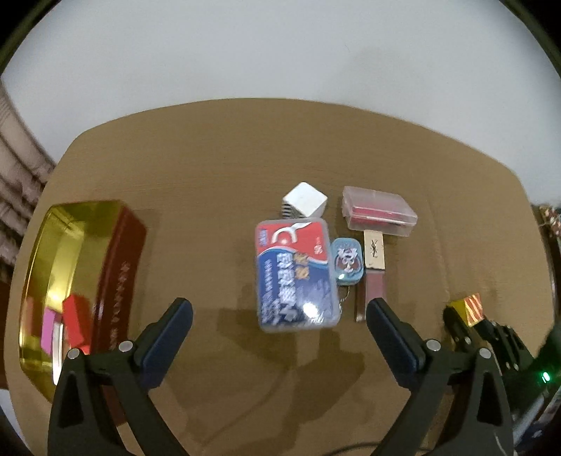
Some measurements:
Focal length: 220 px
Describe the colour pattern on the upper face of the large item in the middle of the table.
It has a red band at the top end and a blue area with white markings below.

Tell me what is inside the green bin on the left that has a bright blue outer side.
The bin's outer side is reddish-brown, not bright blue, and it holds a few small items, including red and pink ones.

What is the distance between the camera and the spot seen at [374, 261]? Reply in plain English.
It's roughly 17.0 centimeters from the lens.

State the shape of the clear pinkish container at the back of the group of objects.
A flat rectangular box

